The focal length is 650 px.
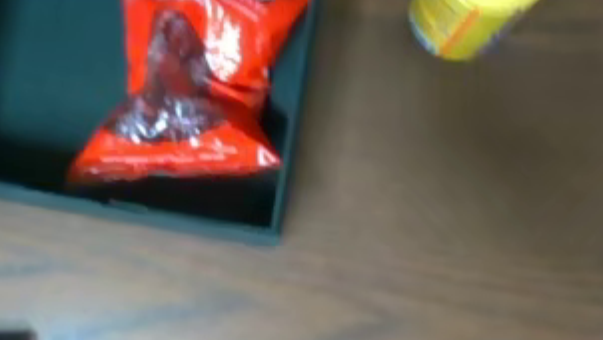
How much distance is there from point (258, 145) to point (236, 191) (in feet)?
0.178

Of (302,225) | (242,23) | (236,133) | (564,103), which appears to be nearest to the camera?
(236,133)

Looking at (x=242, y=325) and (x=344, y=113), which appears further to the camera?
(x=344, y=113)

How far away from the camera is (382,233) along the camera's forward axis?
1.240 feet

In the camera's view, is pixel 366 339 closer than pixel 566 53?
Yes

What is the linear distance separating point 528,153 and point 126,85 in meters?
0.241

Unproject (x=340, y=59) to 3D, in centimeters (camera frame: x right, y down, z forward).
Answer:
(2.3, -6.6, 39.6)

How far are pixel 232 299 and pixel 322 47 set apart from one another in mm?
159

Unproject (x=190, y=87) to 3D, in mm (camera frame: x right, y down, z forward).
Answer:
(-59, -43, 344)

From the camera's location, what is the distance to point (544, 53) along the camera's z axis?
406mm

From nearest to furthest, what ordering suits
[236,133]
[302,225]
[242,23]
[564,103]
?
[236,133]
[242,23]
[302,225]
[564,103]

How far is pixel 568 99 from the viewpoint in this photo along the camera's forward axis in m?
0.401

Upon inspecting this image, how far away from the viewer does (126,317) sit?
35.8 cm

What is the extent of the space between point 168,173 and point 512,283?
0.676 feet

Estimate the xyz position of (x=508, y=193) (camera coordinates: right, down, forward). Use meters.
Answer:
(0.121, 0.014, 0.388)

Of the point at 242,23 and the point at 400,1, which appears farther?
the point at 400,1

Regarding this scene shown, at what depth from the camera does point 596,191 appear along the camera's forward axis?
39.2 centimetres

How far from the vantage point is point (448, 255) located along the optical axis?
0.378m

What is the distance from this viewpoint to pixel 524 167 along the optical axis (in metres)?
0.392

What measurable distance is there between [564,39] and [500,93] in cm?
5.3

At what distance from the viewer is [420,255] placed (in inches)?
14.85

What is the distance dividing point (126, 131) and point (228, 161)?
54 mm

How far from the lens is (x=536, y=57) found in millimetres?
405
